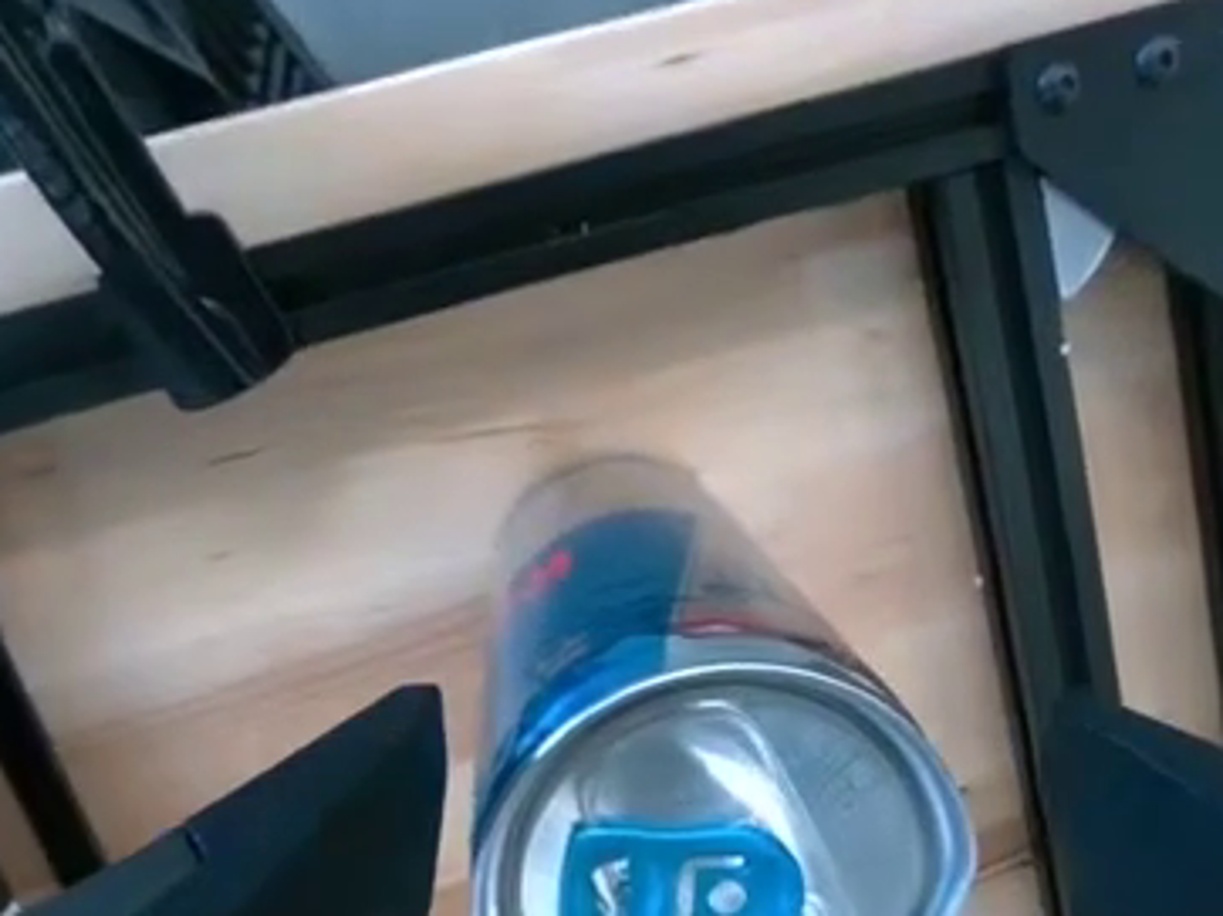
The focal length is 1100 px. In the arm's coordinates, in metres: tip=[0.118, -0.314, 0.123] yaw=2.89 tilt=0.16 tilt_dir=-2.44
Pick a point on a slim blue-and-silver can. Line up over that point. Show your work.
Slim blue-and-silver can: pixel (707, 866)
Where the gripper would land: (768, 722)
Error right in the image ≈ -0.007 m
Error up in the image ≈ -0.014 m
Image right, in the arm's axes = (cos(yaw), sin(yaw)) = (cos(2.89), sin(2.89)) = (-0.969, 0.249)
Image up, in the arm's axes = (-sin(yaw), cos(yaw)) = (-0.249, -0.969)
Move = error right × image right + error up × image up = -0.007 × (-0.969, 0.249) + (-0.014) × (-0.249, -0.969) = (0.010, 0.012) m
Goal = tip + move = (0.118, -0.314) + (0.010, 0.012) = (0.128, -0.302) m
Length of the move = √(0.010² + 0.012²) = 0.016 m
Already lined up (within 0.02 m)? 0.016 < 0.02, so yes
